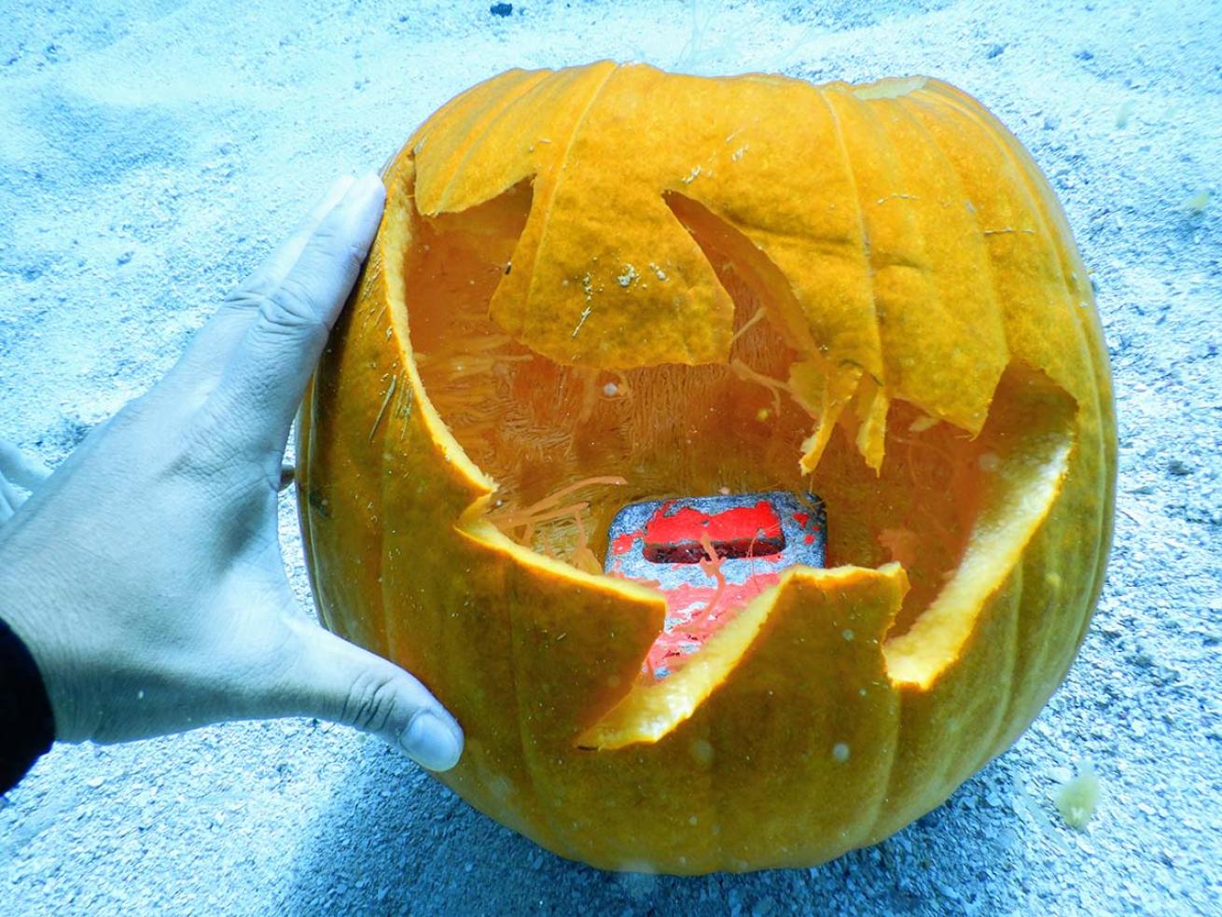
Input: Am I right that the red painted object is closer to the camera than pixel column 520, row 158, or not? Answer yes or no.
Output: no
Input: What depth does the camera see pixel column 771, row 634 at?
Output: 23.6 cm
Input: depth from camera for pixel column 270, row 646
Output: 27.1 cm
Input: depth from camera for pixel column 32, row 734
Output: 24.3 cm
